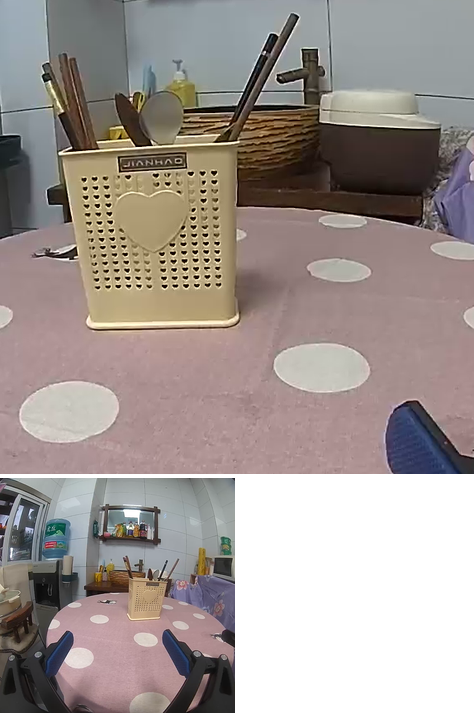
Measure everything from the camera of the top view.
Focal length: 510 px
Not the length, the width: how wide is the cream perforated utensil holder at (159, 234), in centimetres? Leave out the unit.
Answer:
13
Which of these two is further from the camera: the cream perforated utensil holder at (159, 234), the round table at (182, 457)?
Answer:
cream perforated utensil holder
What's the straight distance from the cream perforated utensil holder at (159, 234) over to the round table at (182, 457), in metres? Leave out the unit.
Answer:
0.19
